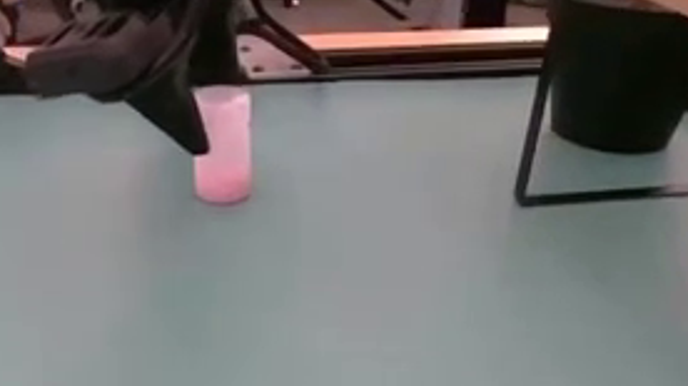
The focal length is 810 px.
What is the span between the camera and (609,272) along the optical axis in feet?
1.403

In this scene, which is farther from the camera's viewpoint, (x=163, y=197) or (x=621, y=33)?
(x=621, y=33)

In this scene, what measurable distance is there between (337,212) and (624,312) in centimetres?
16.2

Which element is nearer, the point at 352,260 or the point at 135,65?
the point at 135,65

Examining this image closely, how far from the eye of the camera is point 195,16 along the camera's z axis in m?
0.375

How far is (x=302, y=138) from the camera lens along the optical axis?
0.560 m

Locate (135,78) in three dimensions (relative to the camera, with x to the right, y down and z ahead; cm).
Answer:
(-9.1, -4.9, 35.1)

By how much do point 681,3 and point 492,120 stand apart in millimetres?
255

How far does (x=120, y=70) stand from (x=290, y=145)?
0.688ft

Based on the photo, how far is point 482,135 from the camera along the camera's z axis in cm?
58.4

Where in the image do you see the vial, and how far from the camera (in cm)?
[218, 150], 45.2 cm

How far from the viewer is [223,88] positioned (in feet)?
1.505

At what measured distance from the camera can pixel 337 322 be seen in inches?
14.52

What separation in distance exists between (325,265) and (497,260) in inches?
3.60

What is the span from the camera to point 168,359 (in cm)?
33.4

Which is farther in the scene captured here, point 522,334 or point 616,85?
point 616,85

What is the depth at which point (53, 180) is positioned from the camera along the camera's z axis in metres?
0.476

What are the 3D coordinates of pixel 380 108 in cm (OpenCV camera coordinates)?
(2.5, -6.2, 61.8)
